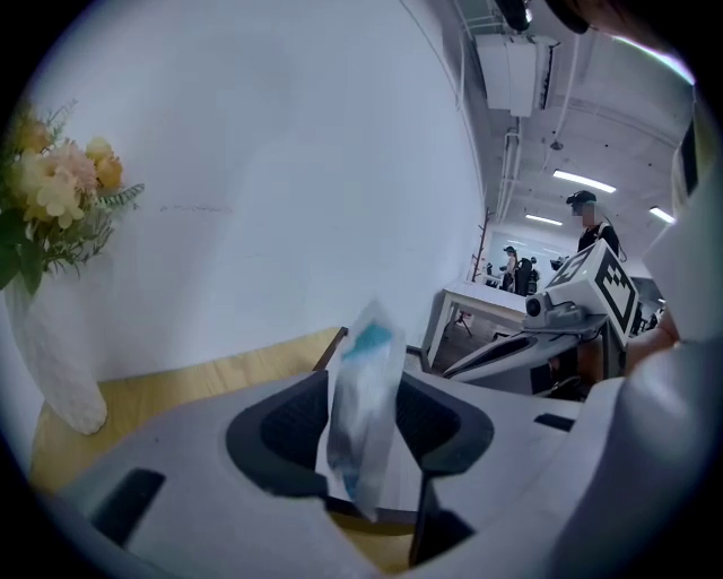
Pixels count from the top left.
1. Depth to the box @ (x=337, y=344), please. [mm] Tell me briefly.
From the lens, the box @ (x=337, y=344) is about 206 mm away.
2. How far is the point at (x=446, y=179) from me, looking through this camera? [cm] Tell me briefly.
The range from the camera to the point at (x=446, y=179) is 79.4 cm.
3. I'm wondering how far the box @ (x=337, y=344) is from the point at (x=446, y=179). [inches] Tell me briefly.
The distance from the point at (x=446, y=179) to the box @ (x=337, y=344) is 40.6 in.
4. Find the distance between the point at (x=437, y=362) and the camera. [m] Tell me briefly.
In this image, the depth of the point at (x=437, y=362) is roughly 1.375 m.
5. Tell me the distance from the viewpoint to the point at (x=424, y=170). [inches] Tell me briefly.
The camera sees the point at (x=424, y=170) at a depth of 22.7 in.
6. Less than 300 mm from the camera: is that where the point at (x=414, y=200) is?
no
